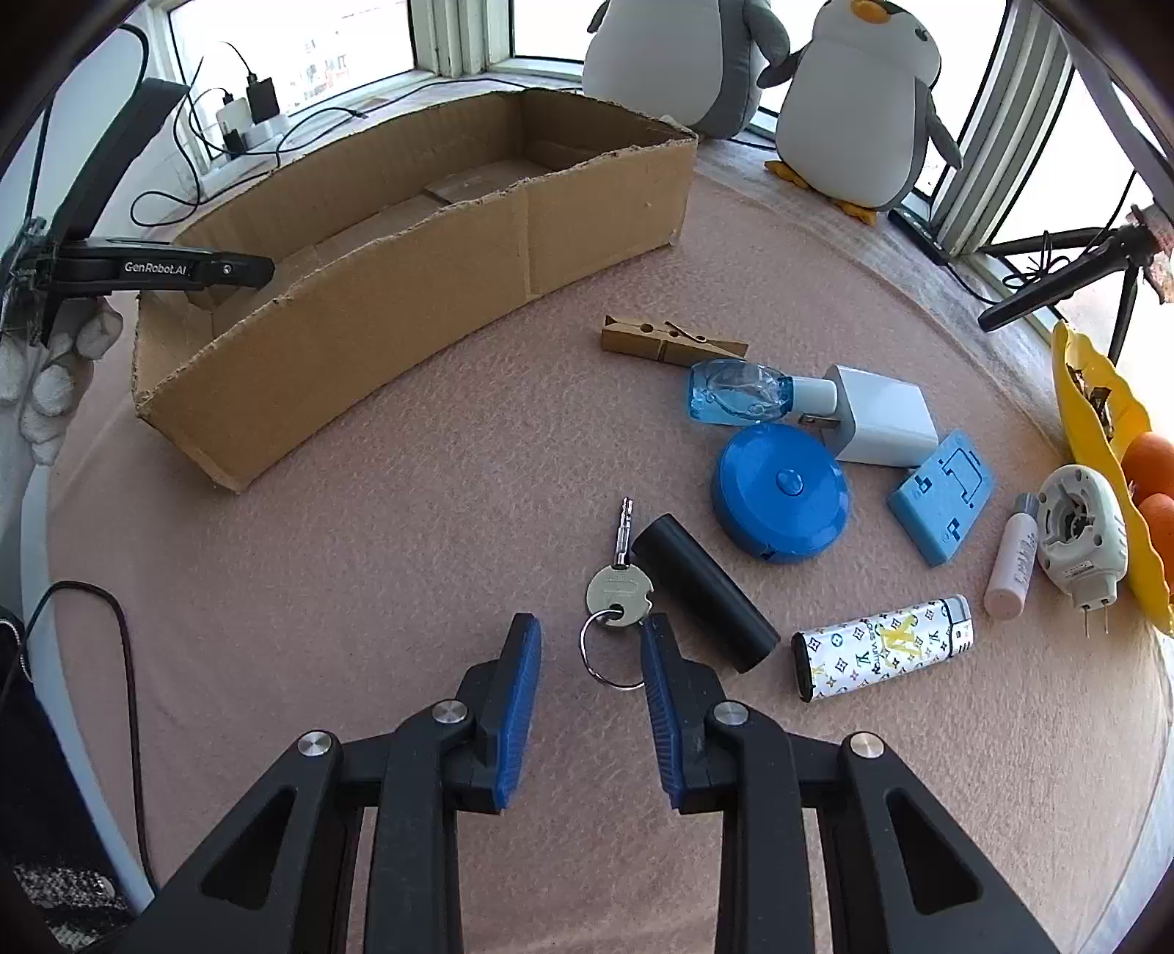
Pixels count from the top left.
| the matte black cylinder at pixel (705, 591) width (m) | 0.015 |
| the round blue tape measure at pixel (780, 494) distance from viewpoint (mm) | 138 |
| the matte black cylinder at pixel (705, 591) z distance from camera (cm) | 12.3 |
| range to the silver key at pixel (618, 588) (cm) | 13.6 |
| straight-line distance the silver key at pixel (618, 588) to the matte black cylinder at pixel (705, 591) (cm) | 2.7 |
